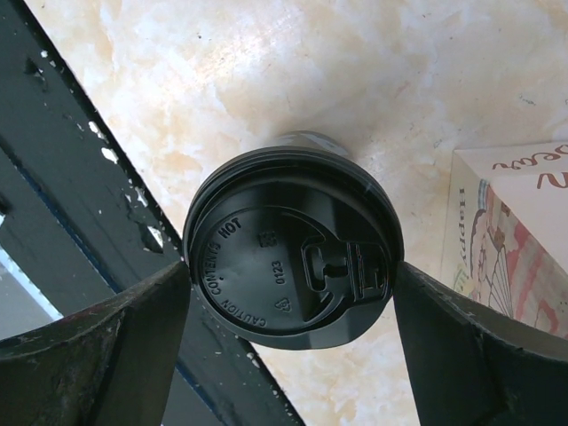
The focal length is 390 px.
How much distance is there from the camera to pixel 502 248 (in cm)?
15.9

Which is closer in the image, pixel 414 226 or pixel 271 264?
pixel 271 264

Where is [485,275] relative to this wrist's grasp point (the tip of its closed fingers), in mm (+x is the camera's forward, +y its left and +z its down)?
(34, -96, 9)

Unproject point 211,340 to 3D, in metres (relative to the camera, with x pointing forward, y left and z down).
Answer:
(0.306, 0.057, 0.101)

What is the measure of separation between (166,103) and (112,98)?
0.106 feet

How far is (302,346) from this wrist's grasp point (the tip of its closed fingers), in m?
0.03

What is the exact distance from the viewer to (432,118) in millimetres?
215

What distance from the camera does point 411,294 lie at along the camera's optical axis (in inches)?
4.78

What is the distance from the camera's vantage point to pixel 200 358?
1.034 ft

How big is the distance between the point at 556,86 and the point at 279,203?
0.18 metres

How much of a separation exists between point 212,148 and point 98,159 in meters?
0.07

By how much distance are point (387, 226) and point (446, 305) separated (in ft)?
0.15

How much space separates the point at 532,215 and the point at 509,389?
0.10 meters

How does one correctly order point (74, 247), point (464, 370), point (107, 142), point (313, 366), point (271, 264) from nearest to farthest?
point (464, 370), point (271, 264), point (107, 142), point (74, 247), point (313, 366)

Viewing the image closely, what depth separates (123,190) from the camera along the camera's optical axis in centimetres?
25.4

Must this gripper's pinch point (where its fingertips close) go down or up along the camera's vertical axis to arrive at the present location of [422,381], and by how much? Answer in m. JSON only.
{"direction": "down", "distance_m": 0.028}

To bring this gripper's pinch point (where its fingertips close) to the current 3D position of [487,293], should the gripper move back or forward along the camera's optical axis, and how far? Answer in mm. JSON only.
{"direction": "forward", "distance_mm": 33}

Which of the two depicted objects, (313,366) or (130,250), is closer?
(130,250)

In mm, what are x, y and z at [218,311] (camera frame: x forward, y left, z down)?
(147, 25, 38)

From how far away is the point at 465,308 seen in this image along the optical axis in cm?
9.4

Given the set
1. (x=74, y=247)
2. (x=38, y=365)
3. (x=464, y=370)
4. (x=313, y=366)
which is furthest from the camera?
(x=313, y=366)

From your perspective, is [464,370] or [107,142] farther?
[107,142]

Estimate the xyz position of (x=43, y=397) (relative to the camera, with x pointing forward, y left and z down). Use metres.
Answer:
(0.064, 0.039, 0.030)

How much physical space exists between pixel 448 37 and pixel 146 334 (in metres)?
0.20

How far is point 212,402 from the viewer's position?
33.7 centimetres

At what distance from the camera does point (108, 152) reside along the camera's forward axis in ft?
0.80

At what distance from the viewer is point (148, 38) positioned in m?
0.21
